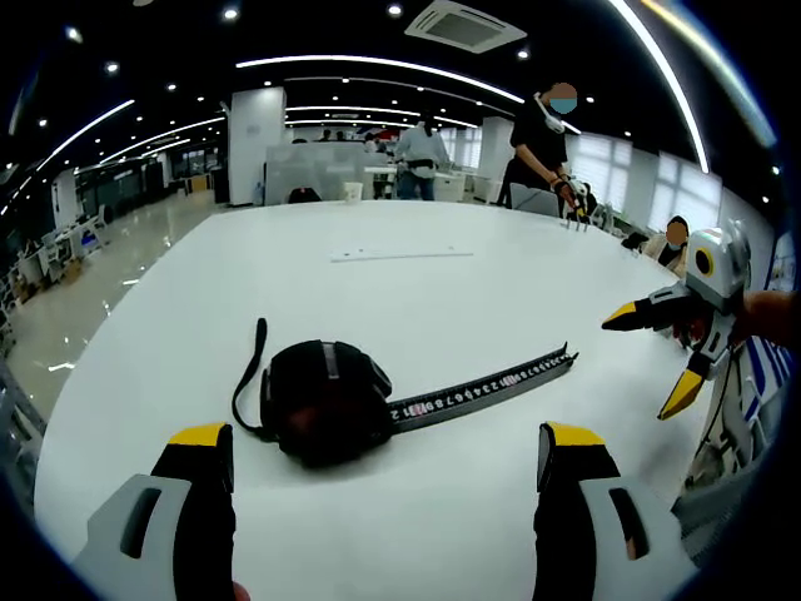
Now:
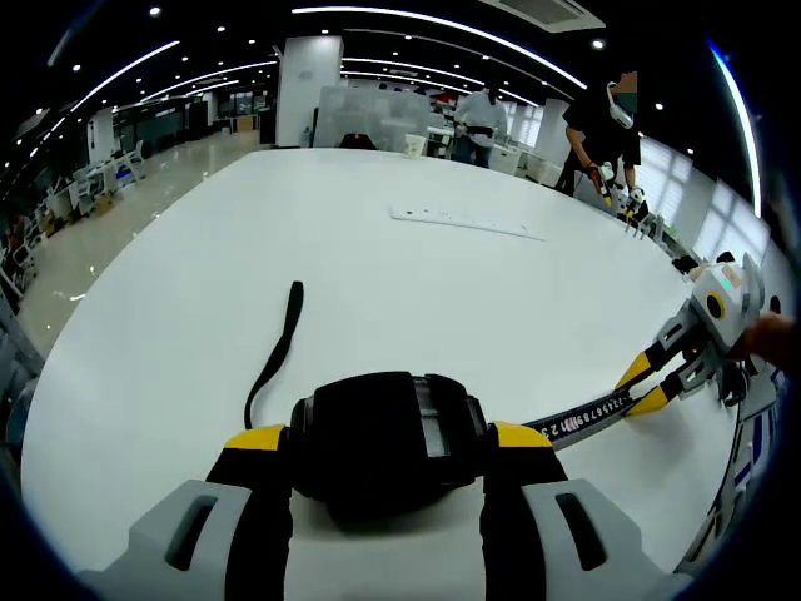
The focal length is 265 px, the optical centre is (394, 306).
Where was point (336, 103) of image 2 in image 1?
[282, 157]
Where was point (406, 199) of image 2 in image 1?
[351, 243]
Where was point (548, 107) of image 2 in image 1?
[486, 126]
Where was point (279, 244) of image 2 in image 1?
[245, 294]
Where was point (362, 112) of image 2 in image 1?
[307, 163]
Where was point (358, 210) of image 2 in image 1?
[306, 258]
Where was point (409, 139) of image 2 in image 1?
[349, 187]
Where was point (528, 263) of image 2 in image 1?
[455, 276]
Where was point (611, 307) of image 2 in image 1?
[541, 296]
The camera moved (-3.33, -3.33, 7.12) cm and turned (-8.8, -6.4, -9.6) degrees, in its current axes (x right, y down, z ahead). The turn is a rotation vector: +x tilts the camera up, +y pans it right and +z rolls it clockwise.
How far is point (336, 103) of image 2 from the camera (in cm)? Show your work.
Match in image 1: (282, 157)
Lens distortion: too large to triangulate
Estimated depth ≈ 80.1 cm
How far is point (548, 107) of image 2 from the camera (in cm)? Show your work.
Match in image 1: (486, 126)
Lens distortion: too large to triangulate
Estimated depth ≈ 405.0 cm
